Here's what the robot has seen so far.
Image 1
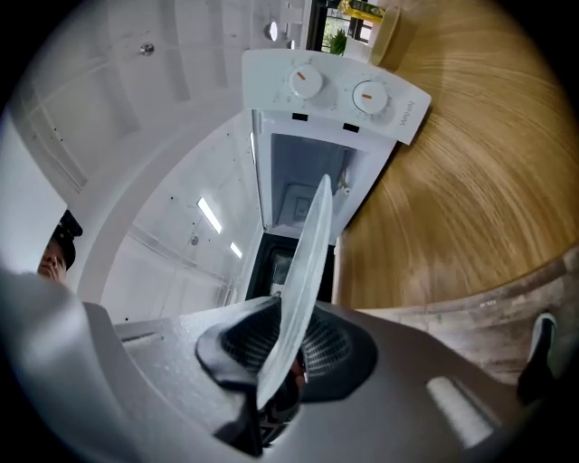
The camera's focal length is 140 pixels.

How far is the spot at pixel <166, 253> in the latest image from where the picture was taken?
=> 2426 millimeters
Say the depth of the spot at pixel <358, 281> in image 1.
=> 279 millimeters
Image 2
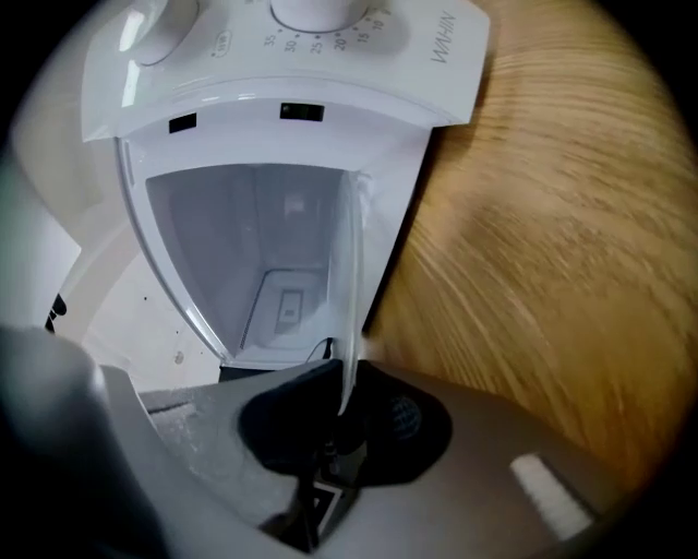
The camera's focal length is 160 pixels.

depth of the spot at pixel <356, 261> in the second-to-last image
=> 309 millimeters
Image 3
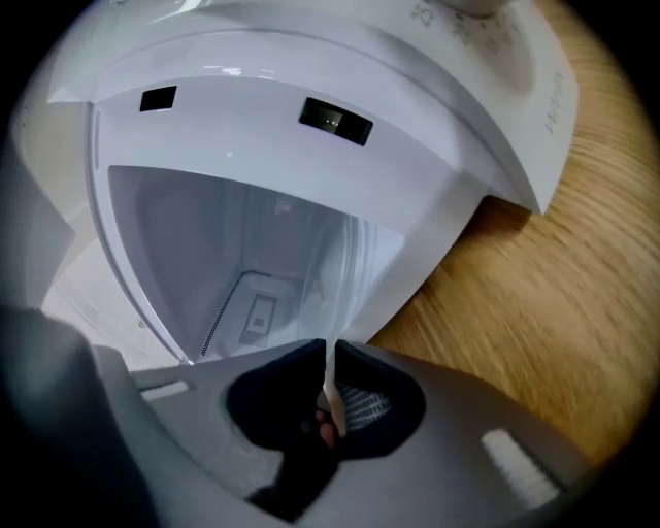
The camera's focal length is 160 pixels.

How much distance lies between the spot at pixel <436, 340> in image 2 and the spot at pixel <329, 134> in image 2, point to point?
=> 155 millimeters
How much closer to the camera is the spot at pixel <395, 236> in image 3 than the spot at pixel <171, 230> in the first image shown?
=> 2418 millimeters
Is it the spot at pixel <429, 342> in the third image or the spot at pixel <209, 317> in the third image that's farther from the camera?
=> the spot at pixel <209, 317> in the third image
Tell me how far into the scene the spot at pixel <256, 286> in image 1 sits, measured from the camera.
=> 371 millimeters
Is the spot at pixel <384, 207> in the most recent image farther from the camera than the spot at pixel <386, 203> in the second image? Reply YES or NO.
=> NO
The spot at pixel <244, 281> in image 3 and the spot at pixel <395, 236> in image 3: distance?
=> 415 millimeters
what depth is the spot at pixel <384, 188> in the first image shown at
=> 234 millimeters
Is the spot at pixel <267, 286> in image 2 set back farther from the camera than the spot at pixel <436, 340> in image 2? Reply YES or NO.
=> YES
